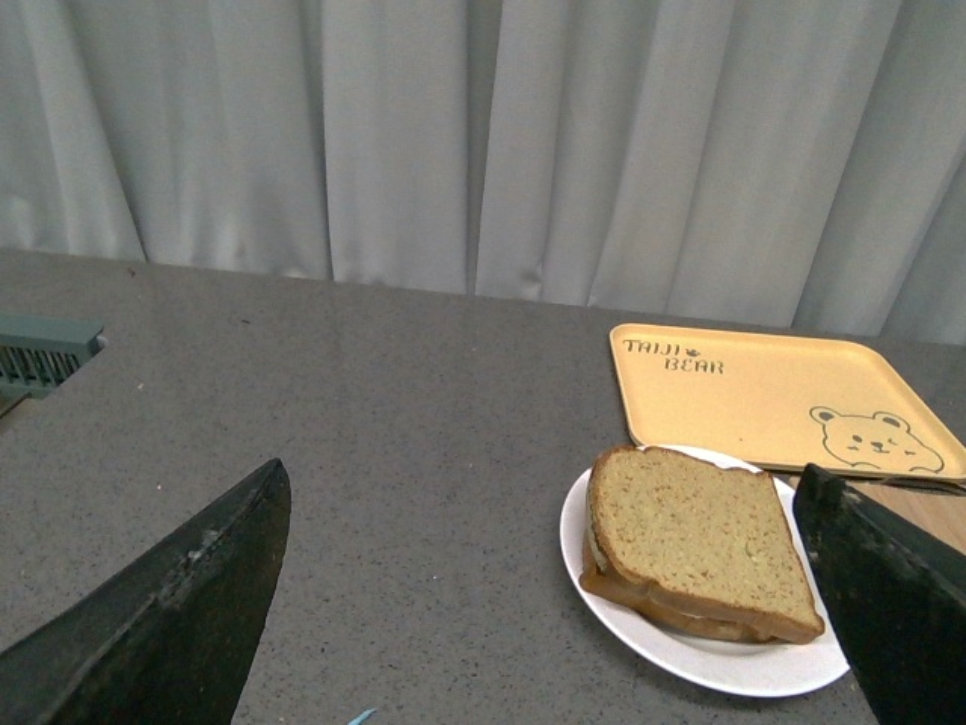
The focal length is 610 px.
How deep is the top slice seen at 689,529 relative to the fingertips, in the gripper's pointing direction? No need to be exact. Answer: 20 cm.
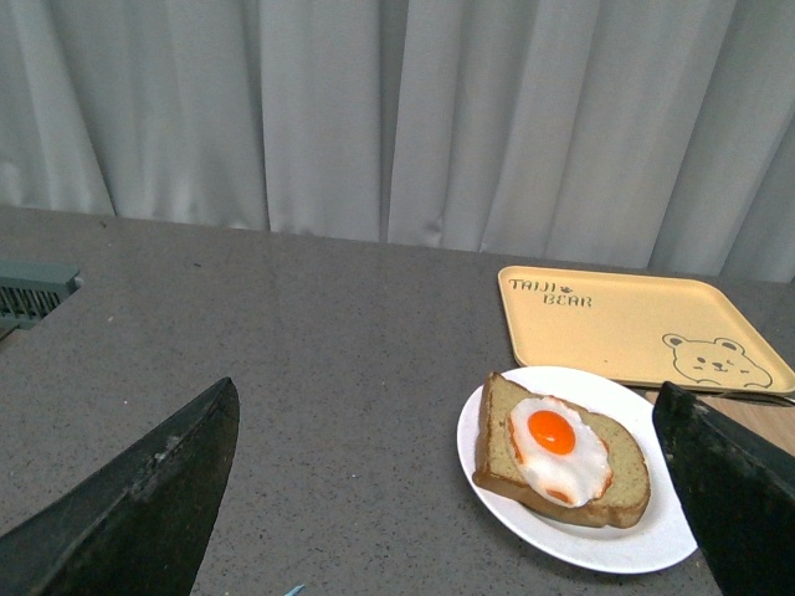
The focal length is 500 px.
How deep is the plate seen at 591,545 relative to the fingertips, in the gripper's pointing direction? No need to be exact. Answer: 14 cm.
